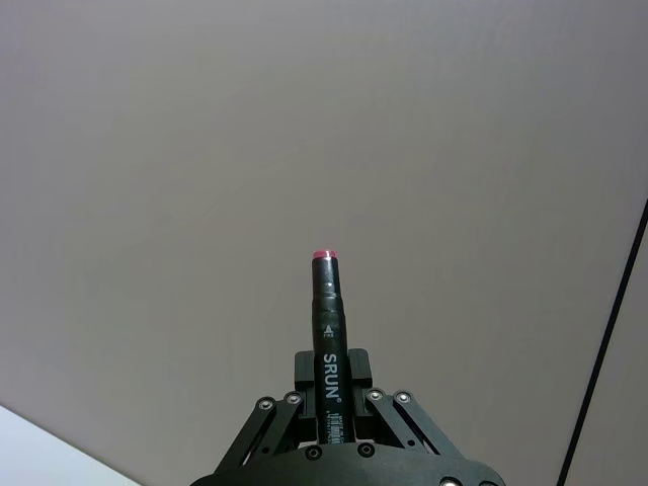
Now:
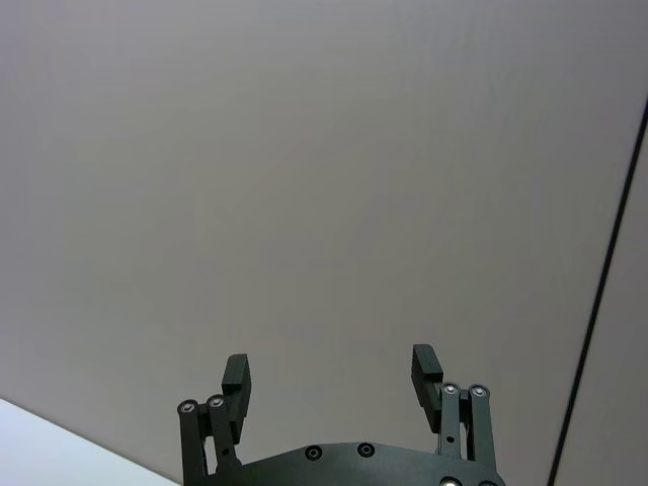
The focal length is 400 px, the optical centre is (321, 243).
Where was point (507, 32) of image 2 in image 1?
[533, 36]
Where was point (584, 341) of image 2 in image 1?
[596, 366]
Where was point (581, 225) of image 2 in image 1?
[600, 242]
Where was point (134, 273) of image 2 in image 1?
[120, 263]
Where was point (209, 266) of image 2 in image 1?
[200, 261]
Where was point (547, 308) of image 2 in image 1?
[558, 328]
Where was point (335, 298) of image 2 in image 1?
hidden
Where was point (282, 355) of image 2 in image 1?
[272, 360]
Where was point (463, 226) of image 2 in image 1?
[473, 235]
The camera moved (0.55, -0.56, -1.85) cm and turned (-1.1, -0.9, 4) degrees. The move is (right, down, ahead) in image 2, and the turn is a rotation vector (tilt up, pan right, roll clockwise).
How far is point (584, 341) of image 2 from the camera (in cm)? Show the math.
Same point in image 1: (596, 366)
Lens distortion: small
Without the rotation = (596, 366) rotated by (1.1, 0.9, -4) degrees = (612, 339)
Shift in x = 612 - 584 = 28 px
Pixels from centre = 612 - 321 = 291 px
Depth = (focal length · move right - pixels from centre · move ahead) / shift = (400 · 0.55 - 291 · (-1.85)) / 28 = (220 - (-538.35)) / 28 = 758.35 / 28 = 27.1 cm
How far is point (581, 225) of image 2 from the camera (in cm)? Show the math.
Same point in image 1: (600, 242)
Lens distortion: small
Without the rotation = (600, 242) rotated by (1.1, 0.9, -4) degrees = (609, 214)
Shift in x = 609 - 581 = 28 px
Pixels from centre = 609 - 321 = 288 px
Depth = (focal length · move right - pixels from centre · move ahead) / shift = (400 · 0.55 - 288 · (-1.85)) / 28 = (220 - (-532.8)) / 28 = 752.8 / 28 = 26.9 cm
